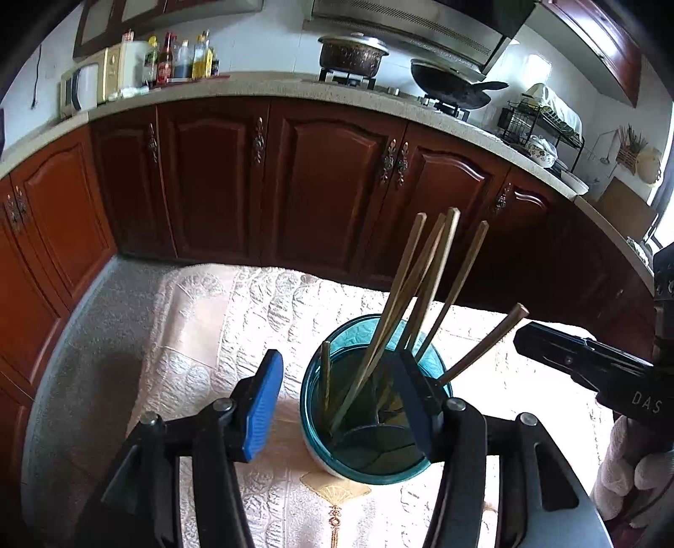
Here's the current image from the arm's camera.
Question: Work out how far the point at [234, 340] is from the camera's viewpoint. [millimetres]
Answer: 273 mm

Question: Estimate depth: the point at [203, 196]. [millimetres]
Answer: 787 mm

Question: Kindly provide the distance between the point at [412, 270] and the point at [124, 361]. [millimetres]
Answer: 1015 mm

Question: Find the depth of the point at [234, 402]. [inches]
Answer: 3.0 in

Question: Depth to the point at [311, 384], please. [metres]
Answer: 0.170 m

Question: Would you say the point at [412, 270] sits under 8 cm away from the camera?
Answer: no

